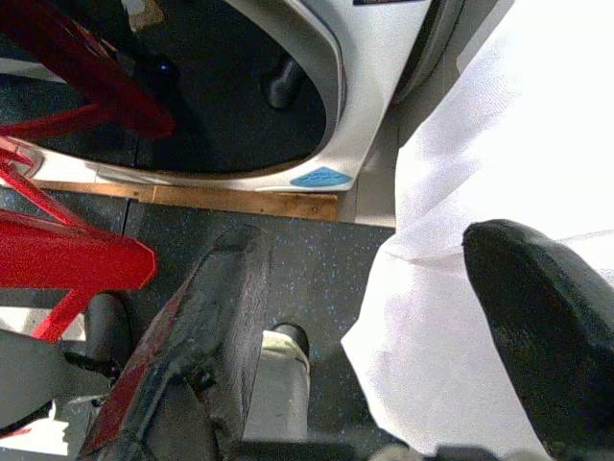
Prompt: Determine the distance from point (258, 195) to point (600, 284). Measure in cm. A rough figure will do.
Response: 66

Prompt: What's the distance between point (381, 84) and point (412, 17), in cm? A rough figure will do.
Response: 8

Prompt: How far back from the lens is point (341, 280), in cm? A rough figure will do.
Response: 62

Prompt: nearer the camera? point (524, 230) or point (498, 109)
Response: point (524, 230)

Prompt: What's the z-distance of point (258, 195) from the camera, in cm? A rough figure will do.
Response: 71

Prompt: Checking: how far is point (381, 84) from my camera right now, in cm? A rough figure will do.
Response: 33

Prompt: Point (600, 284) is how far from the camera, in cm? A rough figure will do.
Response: 7

